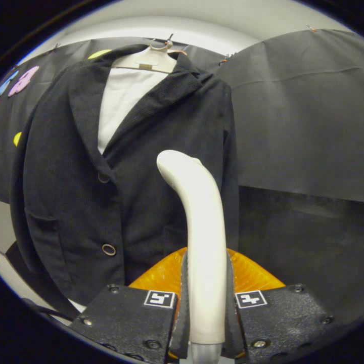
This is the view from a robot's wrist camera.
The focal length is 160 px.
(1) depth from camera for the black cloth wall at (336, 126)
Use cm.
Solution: Estimated at 17.7 centimetres.
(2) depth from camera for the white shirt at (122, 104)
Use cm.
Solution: Estimated at 20.1 centimetres.
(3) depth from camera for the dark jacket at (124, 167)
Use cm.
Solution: Estimated at 20.0 centimetres.
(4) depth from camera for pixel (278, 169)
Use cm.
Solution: Estimated at 30.1 centimetres.
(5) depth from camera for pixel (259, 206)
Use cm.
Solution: Estimated at 34.2 centimetres.
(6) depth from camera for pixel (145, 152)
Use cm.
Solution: Estimated at 20.8 centimetres.
